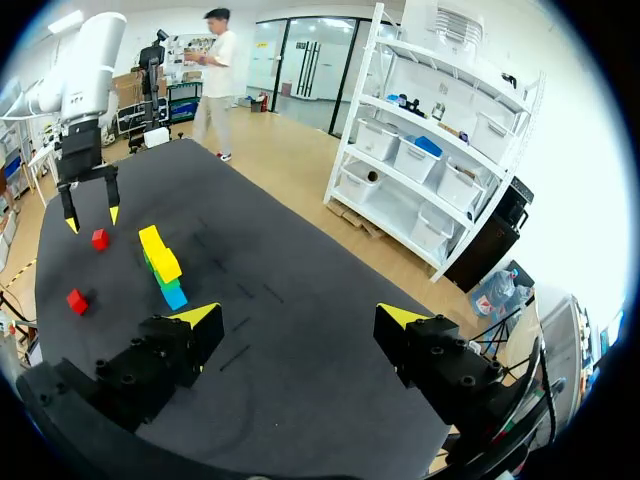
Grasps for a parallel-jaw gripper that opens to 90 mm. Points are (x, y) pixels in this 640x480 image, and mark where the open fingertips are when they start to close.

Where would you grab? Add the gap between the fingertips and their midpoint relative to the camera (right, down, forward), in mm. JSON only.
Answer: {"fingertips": [[146, 269], [177, 254]], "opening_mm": 58, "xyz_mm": [-216, 43, 260]}

